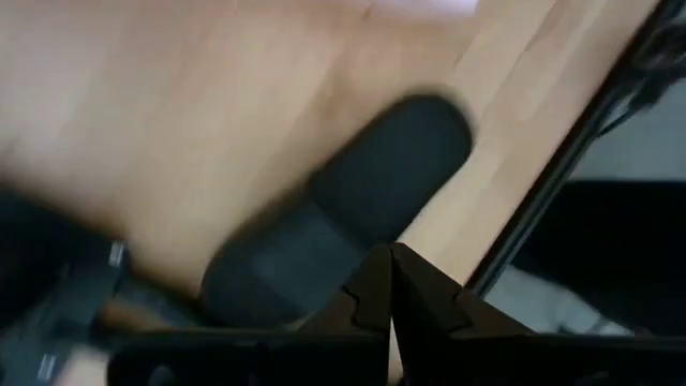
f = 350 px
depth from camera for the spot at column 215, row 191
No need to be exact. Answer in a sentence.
The photo places the spot at column 215, row 191 at a depth of 0.29 metres.
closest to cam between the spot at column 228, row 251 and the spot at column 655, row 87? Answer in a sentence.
In this photo, of the spot at column 228, row 251 and the spot at column 655, row 87, the one closer to the camera is the spot at column 228, row 251.
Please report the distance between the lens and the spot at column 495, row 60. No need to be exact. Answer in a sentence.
The spot at column 495, row 60 lies at roughly 0.32 metres from the camera.
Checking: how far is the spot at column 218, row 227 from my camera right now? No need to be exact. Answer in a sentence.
The depth at the spot at column 218, row 227 is 0.30 metres.
